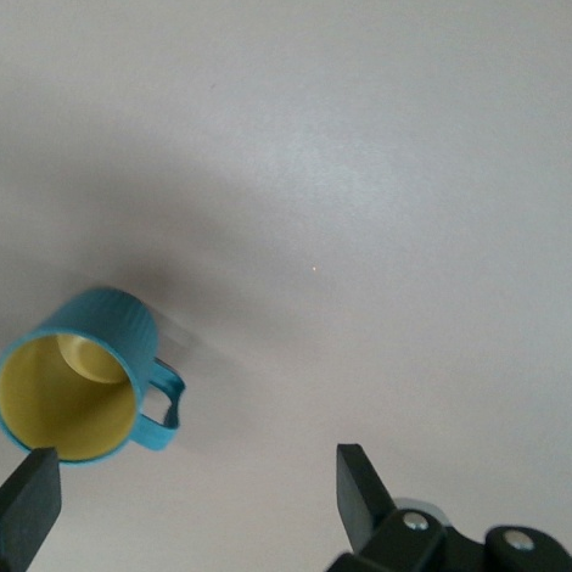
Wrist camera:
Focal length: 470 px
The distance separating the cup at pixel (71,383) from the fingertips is 18.9 centimetres.
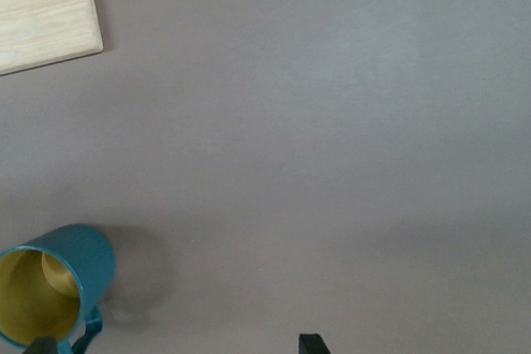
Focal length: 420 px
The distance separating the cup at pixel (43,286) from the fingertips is 27.2 centimetres.
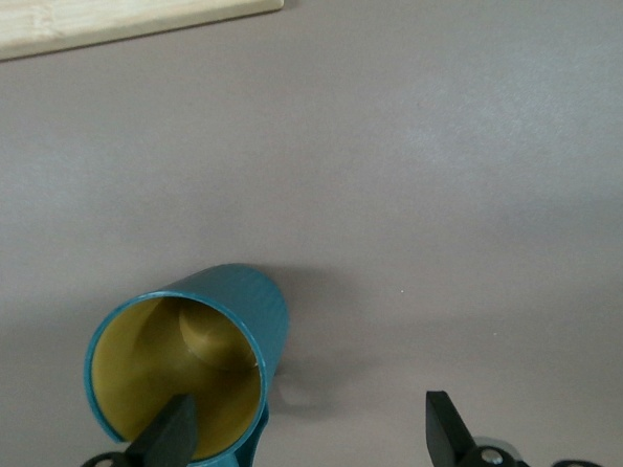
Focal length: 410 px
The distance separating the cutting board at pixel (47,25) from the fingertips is 26.4 centimetres.
